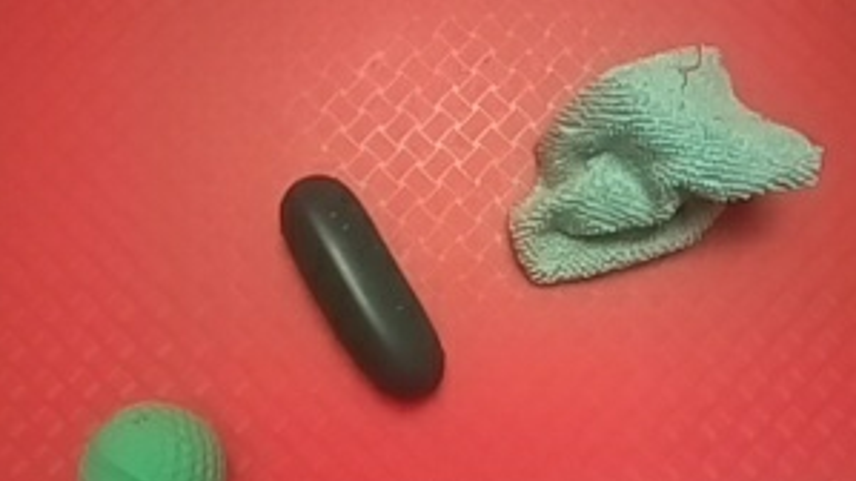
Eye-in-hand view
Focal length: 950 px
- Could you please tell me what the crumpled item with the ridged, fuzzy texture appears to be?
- It appears to be a crumpled piece of cloth, like a small towel.
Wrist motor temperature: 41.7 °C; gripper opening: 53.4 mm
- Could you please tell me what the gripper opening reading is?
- The gripper opening reading is 53.4 mm.
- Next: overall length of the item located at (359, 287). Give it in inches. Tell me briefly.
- Best guess, 2.8 inches.
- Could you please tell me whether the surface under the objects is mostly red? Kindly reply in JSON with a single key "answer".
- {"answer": "yes"}
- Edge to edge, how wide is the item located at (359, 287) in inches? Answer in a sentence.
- That'd be about 1.0 inches.
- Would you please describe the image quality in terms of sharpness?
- Rather soft and slightly blurry
